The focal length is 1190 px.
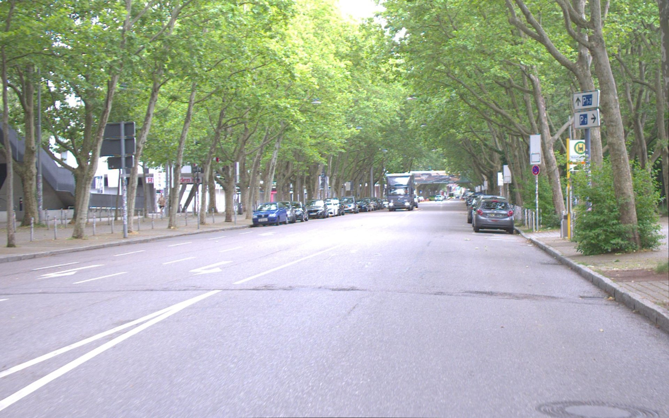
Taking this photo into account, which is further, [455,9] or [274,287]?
[455,9]

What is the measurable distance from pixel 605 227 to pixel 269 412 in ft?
71.7

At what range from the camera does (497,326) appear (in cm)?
1392

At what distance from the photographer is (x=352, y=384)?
9527mm

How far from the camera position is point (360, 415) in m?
8.22

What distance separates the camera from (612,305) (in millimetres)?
17644

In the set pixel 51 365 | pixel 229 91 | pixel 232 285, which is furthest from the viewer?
pixel 229 91

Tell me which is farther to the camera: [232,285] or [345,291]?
[232,285]

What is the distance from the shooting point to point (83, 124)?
66366 millimetres

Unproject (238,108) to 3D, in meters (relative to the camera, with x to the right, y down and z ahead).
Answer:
(-5.15, -5.27, 65.41)

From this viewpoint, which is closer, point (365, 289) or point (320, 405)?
point (320, 405)

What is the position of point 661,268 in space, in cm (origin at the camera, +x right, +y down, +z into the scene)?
(653, 124, 2363)

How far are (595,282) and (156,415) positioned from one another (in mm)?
15461

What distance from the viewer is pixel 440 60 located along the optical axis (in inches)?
2351

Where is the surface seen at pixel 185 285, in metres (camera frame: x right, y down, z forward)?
(-2.42, 1.33, 19.69)

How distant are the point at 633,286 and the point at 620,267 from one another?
220 inches

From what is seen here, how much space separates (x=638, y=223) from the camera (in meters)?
28.2

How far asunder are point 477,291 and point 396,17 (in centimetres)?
3339

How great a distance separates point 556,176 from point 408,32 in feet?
38.3

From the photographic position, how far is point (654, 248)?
28286 millimetres

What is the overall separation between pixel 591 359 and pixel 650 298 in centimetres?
587

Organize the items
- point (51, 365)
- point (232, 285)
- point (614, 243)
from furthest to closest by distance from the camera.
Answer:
point (614, 243) → point (232, 285) → point (51, 365)

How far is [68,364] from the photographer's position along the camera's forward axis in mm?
10347
